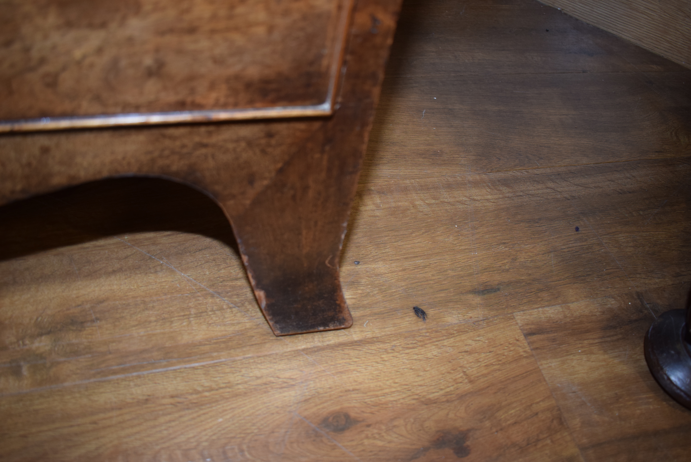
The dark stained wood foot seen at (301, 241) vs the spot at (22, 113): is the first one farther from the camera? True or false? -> true
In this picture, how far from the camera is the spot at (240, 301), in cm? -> approximately 60.5 centimeters
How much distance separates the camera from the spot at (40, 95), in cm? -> approximately 40.5 centimeters
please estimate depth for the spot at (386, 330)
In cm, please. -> approximately 60.1 centimeters
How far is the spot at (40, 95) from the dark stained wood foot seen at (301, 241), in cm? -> approximately 19.2 centimeters
